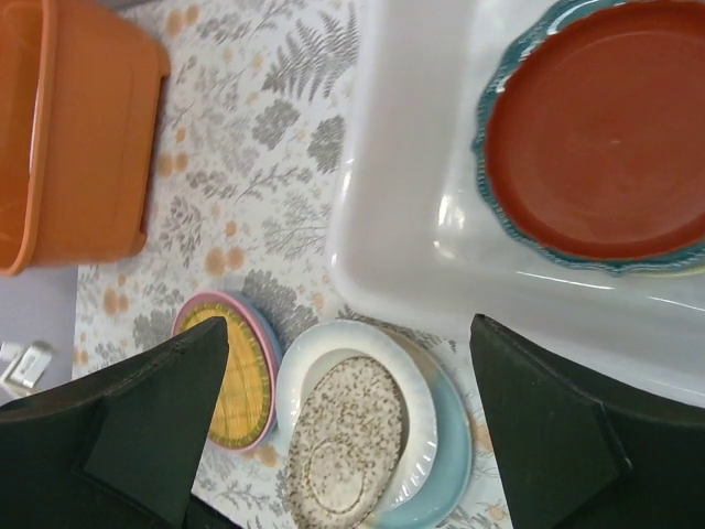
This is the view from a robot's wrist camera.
[request] State the lateral offset of the bin at (407, 222) with respect to the gripper tips.
(A) right by 5 cm (B) left by 5 cm
[reply] (A)
[request] Tell me how much farther the gripper must advance to line up with the bin at (407, 222).
(A) 19 cm (B) 2 cm (C) 5 cm (D) 9 cm
[reply] (A)
